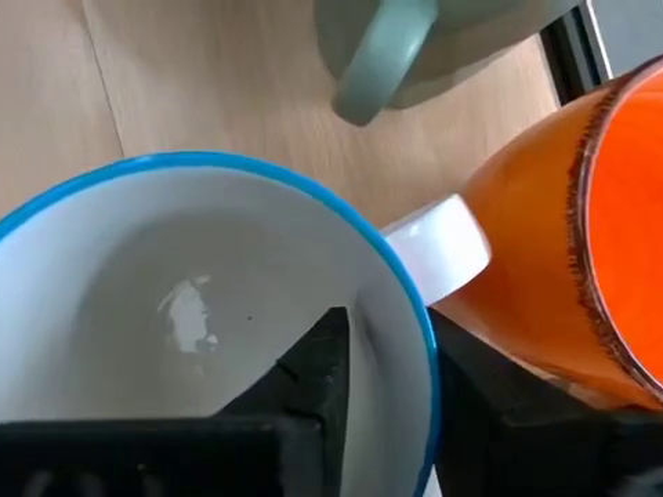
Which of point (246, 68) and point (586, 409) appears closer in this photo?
point (586, 409)

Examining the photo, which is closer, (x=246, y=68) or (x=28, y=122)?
(x=246, y=68)

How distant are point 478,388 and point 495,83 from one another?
181mm

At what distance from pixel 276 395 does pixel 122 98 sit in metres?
0.15

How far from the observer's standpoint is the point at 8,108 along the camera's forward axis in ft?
0.68

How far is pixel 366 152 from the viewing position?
192mm

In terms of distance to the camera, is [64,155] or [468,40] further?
[64,155]

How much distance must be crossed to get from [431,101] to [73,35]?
0.568 feet

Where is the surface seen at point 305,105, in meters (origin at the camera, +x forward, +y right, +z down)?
(0.189, -0.011, -0.060)

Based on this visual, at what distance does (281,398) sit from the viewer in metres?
0.06

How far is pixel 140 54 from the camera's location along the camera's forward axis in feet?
0.58

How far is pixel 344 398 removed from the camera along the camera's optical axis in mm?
80

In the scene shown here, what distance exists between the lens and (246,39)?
18.7 centimetres

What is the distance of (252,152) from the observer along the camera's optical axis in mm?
183

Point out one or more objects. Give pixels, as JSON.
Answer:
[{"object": "blue-rimmed mug", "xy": [100, 318]}]

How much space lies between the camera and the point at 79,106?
0.21 metres

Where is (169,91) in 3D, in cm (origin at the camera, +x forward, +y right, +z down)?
(17.9, -6.4, -6.2)

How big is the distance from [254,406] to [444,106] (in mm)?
175
